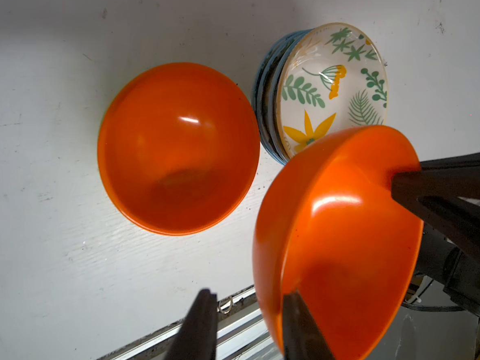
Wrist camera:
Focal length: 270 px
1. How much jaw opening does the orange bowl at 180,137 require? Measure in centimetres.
11.1
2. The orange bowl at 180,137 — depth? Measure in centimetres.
23.1
